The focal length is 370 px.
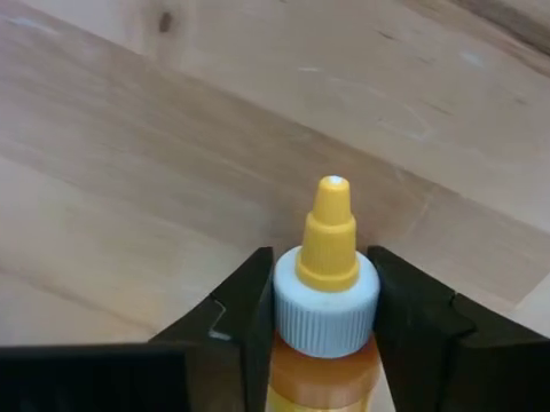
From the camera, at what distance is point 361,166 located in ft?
0.317

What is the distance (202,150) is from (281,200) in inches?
1.00

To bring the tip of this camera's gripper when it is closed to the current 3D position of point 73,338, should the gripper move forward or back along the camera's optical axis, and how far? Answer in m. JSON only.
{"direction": "forward", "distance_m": 0.037}

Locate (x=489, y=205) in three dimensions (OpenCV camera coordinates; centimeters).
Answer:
(5.8, 0.0, 9.7)

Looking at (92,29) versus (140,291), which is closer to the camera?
(92,29)

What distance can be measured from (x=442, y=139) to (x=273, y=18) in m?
0.049

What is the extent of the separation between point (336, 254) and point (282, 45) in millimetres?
49

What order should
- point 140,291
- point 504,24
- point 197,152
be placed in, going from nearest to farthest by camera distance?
1. point 504,24
2. point 197,152
3. point 140,291

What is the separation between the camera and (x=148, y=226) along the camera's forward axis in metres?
0.115

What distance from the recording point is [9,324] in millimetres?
146

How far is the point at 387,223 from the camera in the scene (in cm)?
10.3

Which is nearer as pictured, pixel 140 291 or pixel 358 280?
pixel 358 280

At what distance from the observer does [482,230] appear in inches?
3.96

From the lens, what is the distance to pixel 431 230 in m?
0.103

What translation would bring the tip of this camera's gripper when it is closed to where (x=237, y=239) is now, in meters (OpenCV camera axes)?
(-0.027, -0.008, 0.005)

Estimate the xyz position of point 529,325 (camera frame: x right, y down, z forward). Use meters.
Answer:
(0.081, 0.038, 0.114)

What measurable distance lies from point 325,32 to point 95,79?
2.30 inches

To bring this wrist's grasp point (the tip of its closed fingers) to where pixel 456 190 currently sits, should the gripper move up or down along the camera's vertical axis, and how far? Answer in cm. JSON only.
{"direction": "up", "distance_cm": 2.2}

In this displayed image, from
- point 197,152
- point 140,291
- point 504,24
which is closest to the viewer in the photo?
point 504,24

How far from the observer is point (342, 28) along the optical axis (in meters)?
0.082

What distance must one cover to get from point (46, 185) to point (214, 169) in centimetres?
5.3

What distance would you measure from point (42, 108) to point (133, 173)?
0.092 feet

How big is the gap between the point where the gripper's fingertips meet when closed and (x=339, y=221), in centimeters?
3.0

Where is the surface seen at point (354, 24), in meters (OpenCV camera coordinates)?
(0.018, -0.040, 0.081)

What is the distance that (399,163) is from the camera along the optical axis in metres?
0.095

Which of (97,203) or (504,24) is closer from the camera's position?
(504,24)

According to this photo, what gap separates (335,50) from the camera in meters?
0.084
